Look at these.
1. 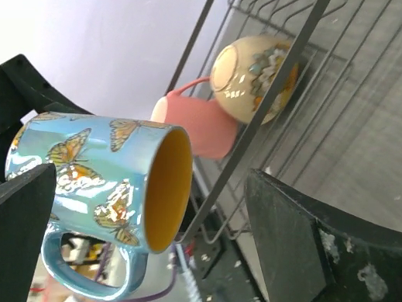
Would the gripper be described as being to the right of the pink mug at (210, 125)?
no
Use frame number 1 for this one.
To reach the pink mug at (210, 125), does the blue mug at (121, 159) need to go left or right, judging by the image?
right
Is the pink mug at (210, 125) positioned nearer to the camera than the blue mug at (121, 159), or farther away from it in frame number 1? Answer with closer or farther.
farther
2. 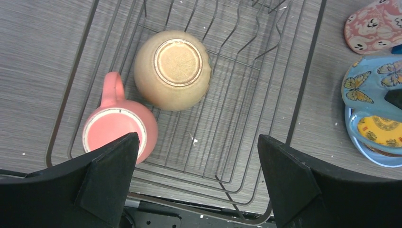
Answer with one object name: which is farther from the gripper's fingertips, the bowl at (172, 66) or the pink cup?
the bowl
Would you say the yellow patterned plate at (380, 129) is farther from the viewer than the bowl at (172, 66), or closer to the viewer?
farther
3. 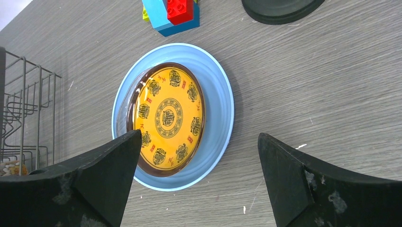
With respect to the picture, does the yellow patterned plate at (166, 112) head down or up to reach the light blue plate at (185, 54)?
up
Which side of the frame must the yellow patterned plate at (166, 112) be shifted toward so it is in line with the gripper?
right
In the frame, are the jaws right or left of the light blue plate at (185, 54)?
right
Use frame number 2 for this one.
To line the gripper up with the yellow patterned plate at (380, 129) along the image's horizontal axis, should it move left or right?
right
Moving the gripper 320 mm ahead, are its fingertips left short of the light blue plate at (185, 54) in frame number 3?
no
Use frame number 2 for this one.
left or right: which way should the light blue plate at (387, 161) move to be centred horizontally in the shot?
left
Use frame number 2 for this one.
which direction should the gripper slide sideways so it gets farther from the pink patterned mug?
left
